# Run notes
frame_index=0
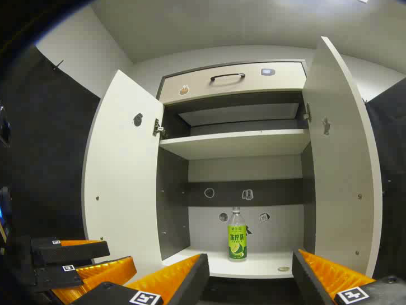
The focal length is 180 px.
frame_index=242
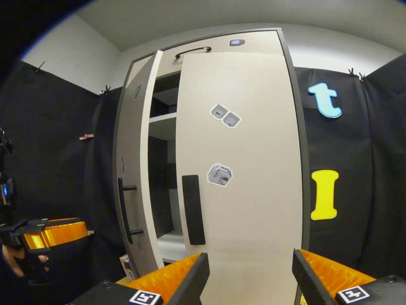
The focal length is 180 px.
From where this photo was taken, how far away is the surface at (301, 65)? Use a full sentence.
From the lens, the surface at (301, 65) is about 105.7 cm away.
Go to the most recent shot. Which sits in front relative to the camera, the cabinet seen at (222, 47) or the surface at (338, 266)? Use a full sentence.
Between the cabinet seen at (222, 47) and the surface at (338, 266), the one closer to the camera is the surface at (338, 266).
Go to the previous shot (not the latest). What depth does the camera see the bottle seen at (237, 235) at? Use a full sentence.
The distance between the camera and the bottle seen at (237, 235) comes out to 50.3 cm.
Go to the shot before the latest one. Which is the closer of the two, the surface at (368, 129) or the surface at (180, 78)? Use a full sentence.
Comparing how far the surface at (368, 129) and the surface at (180, 78) are from the camera, the nearer is the surface at (368, 129).
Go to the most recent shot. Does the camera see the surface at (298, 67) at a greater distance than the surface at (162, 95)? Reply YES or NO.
YES
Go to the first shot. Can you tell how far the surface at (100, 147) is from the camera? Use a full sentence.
Looking through the camera, the surface at (100, 147) is about 37.7 cm away.
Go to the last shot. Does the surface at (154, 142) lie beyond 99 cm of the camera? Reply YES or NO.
NO
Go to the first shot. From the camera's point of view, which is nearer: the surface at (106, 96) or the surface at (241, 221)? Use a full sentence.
Of the surface at (106, 96) and the surface at (241, 221), the lower depth value goes to the surface at (106, 96).
